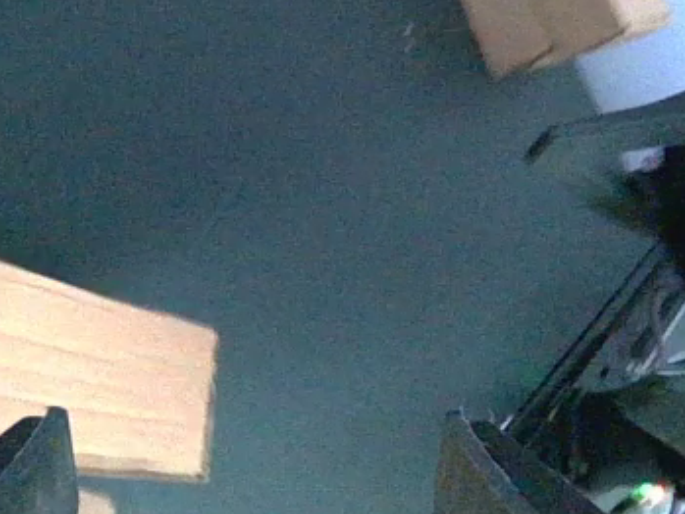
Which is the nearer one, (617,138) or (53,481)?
(53,481)

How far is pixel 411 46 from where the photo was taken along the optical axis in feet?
1.816

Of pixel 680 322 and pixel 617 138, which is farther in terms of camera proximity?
pixel 680 322

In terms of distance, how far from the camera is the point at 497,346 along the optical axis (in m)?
0.543

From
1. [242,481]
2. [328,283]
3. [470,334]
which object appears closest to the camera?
[242,481]

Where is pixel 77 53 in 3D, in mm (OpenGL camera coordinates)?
(-130, 99, -359)

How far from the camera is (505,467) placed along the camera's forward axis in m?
0.081

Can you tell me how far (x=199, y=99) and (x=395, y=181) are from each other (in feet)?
0.503

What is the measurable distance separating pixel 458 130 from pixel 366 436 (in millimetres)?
242

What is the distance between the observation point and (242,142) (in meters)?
0.423

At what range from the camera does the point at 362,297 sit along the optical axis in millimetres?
462

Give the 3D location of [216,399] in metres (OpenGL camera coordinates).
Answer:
(-0.062, -0.069, -0.378)

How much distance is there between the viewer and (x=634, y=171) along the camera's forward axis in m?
0.258

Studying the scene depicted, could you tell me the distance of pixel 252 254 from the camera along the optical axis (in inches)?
16.19

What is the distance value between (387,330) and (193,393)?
0.742 ft

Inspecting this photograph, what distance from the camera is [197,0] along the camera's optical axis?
421mm

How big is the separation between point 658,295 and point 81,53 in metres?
0.547

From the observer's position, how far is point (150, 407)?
0.241 meters

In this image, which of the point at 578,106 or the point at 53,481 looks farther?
the point at 578,106

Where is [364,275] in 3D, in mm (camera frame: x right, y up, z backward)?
(12, -10, -467)

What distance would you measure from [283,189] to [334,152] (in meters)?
0.052

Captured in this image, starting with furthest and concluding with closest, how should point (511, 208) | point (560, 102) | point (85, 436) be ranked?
point (560, 102) → point (511, 208) → point (85, 436)

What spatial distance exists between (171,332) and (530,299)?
38.1 cm
